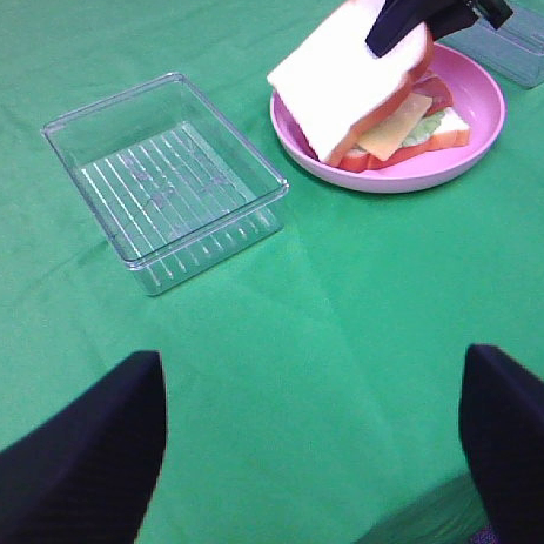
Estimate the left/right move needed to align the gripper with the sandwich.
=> My estimate is 5.1 cm to the right.
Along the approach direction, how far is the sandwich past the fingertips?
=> 36.3 cm more.
